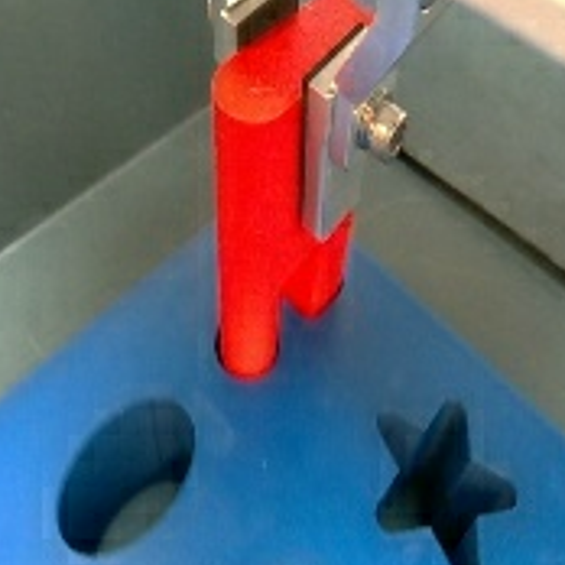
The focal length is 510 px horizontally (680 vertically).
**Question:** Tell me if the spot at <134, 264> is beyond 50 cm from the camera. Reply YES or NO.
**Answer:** NO

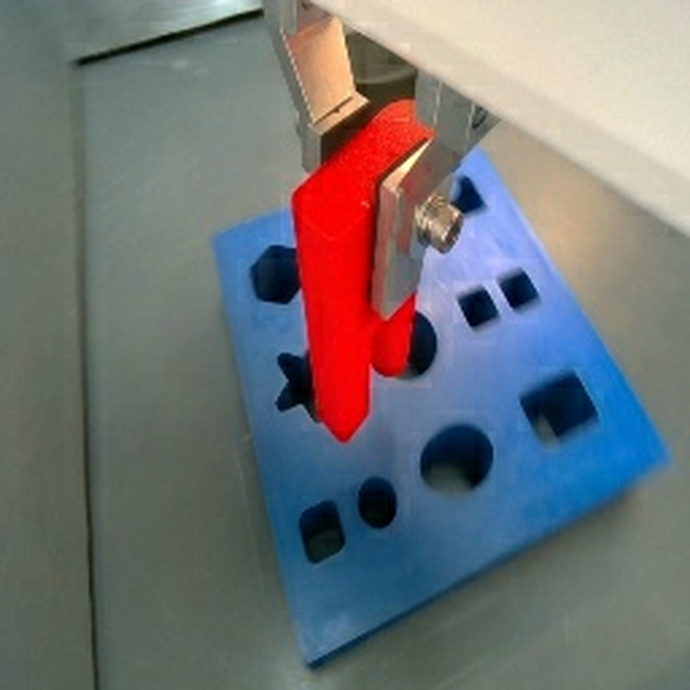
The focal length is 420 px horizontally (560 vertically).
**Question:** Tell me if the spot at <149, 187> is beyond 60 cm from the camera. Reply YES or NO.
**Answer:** NO

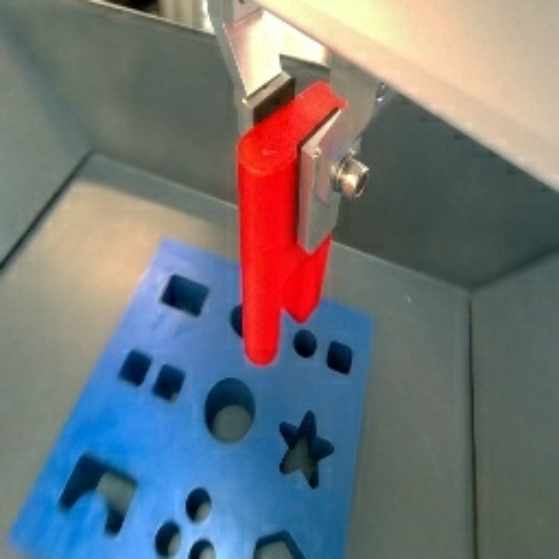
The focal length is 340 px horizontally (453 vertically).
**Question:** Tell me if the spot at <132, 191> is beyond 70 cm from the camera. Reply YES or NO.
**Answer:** NO

